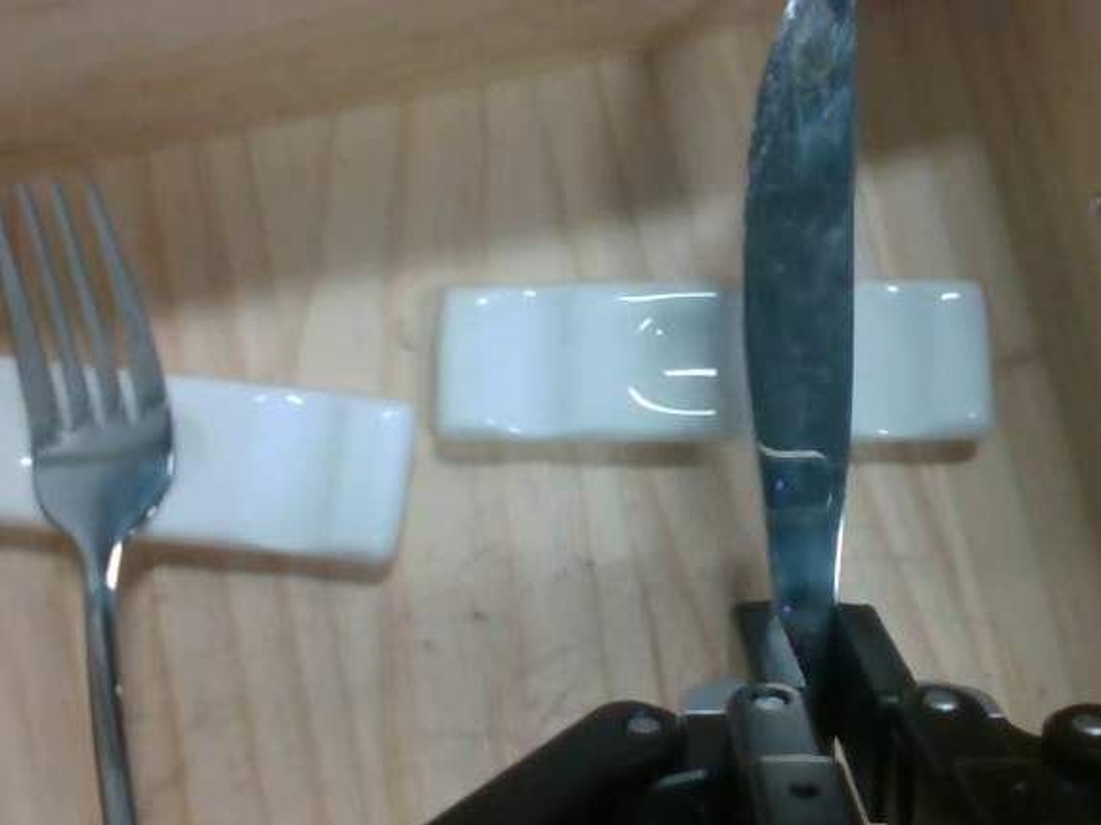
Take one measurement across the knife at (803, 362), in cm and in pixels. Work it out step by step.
Actual span ~ 1.6 cm
Opposite edges: (747, 362), (853, 363)
Apparent span = sqrt((853 - 747)**2 + (363 - 362)**2) = 106 px
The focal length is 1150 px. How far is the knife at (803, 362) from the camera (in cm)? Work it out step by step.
Depth = focal length * actual span / apparent span = 1150 * 1.6 / 106 = 17.4 cm
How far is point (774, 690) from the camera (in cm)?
14.5
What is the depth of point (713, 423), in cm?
24.4
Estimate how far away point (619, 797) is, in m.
0.124
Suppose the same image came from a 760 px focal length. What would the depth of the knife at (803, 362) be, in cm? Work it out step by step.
Depth = focal length * actual span / apparent span = 760 * 1.6 / 106 = 11.5 cm
